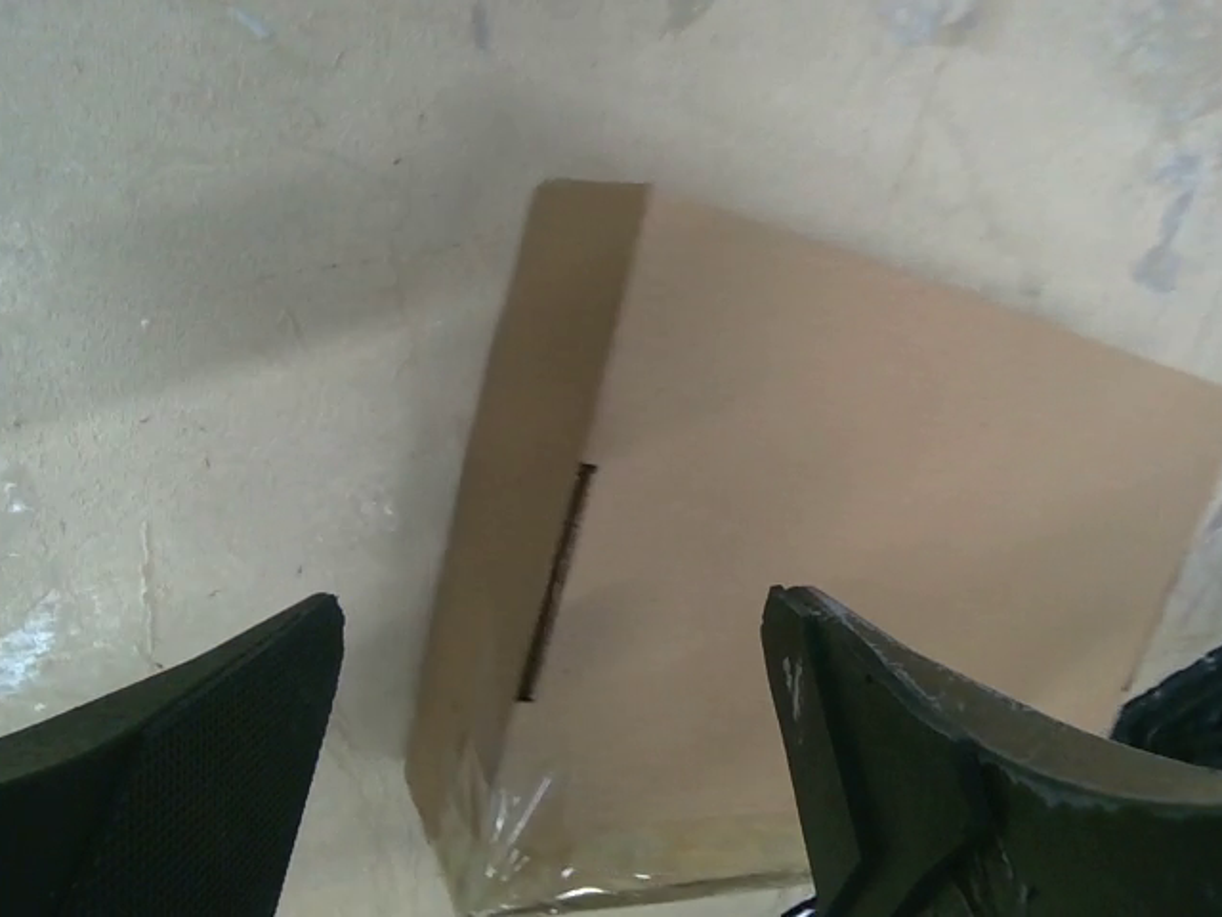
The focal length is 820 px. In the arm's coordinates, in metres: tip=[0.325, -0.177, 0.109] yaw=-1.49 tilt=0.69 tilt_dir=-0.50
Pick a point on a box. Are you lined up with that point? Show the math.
Box: pixel (774, 415)
Going straight down, the gripper lands at: (438, 465)
Error right in the picture ≈ 0.066 m
Error up in the picture ≈ 0.023 m
Picture right, in the arm's axes = (cos(yaw), sin(yaw)) = (cos(-1.49), sin(-1.49)) = (0.081, -0.997)
Picture up, in the arm's axes = (-sin(yaw), cos(yaw)) = (0.997, 0.081)
Move = error right · picture right + error up · picture up = 0.066 · (0.081, -0.997) + 0.023 · (0.997, 0.081) = (0.028, -0.064) m
New position = tip + move = (0.325, -0.177) + (0.028, -0.064) = (0.353, -0.241) m
Length of the move = √(0.028² + (-0.064)²) = 0.070 m
Lined up (within 0.02 m)? 0.070 ≥ 0.02, so no
